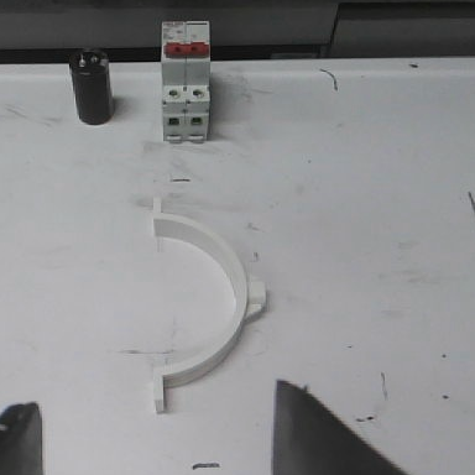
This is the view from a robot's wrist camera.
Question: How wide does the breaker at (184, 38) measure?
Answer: 3.4 centimetres

